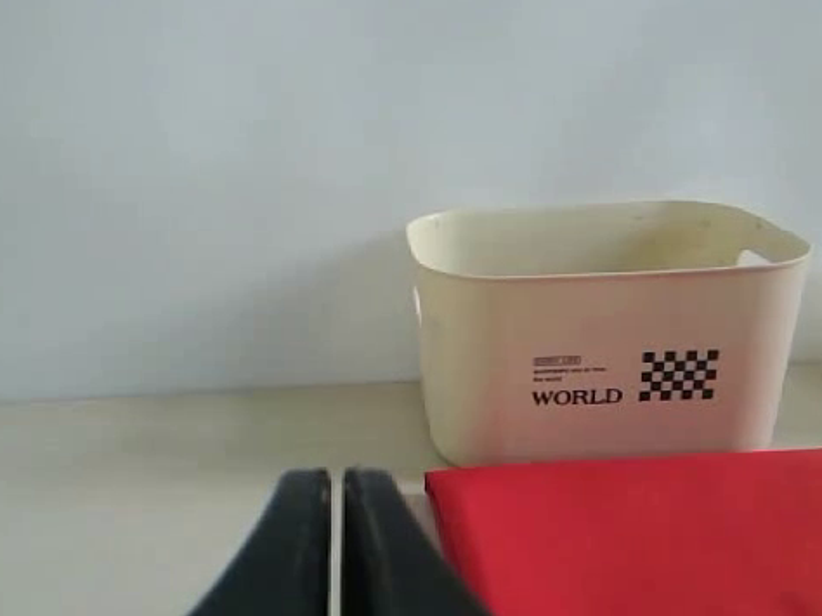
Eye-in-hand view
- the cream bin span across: 23.8 cm
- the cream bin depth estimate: 53.0 cm
